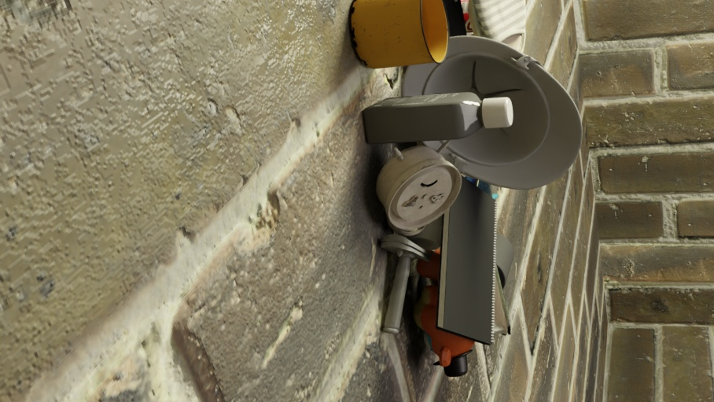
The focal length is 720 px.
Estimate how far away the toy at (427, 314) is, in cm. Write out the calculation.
Opposite edges: (416, 262), (462, 376)
Actual size ≈ 17.2 cm
Size in the image = √((462 - 416)² + (376 - 262)²) = 123 px
Depth = focal length × actual size / size in the image = 720 × 17.2 / 123 = 100.7 cm
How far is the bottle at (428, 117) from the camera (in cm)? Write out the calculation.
Opposite edges: (363, 124), (513, 112)
Actual size ≈ 18.6 cm
Size in the image = √((513 - 363)² + (124 - 112)²) = 150 px
Depth = focal length × actual size / size in the image = 720 × 18.6 / 150 = 89.3 cm
